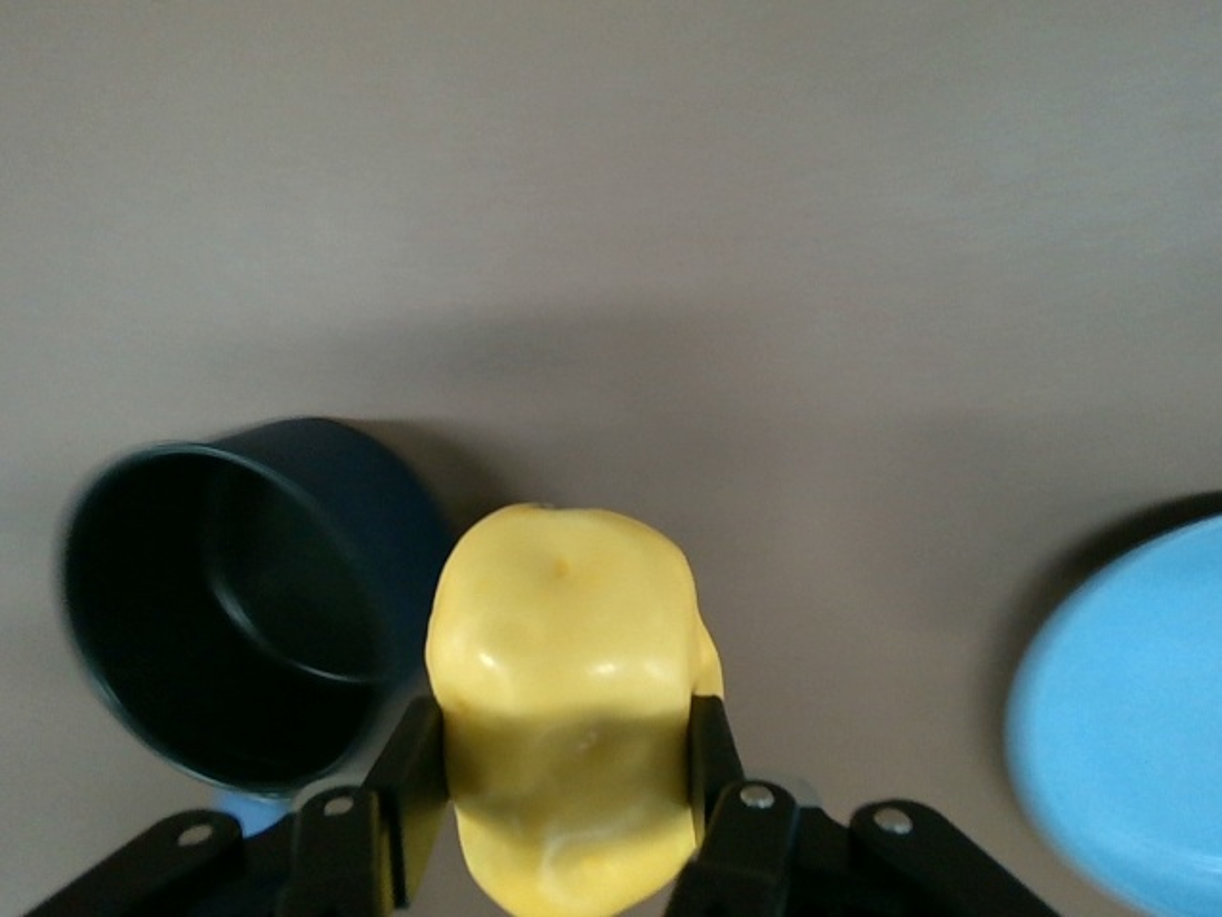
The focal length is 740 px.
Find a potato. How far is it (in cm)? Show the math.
Position in the image: (564, 707)
Opposite edges: (442, 710), (690, 710)
Apparent span = 690 - 442 = 248 px
True span ≈ 5.0 cm
Depth = focal length · true span / apparent span = 740 · 5.0 / 248 = 14.9 cm
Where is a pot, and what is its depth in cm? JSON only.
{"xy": [230, 593], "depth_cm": 41.5}
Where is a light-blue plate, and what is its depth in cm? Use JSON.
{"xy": [1125, 726], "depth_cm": 31.6}
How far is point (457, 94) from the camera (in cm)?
32.5
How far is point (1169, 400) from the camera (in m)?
0.290
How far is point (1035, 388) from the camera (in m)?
0.300
